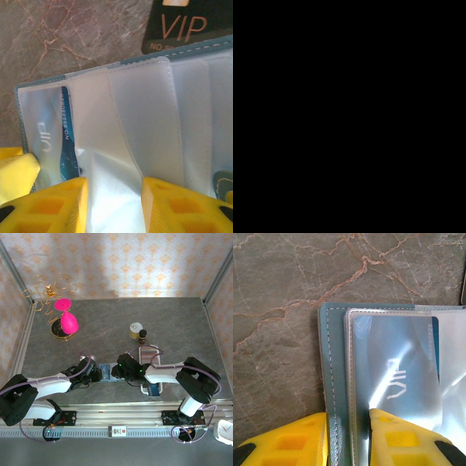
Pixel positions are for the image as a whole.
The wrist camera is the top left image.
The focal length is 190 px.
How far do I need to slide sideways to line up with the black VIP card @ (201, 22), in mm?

34 millimetres to the right

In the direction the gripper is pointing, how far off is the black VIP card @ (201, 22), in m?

~0.016 metres

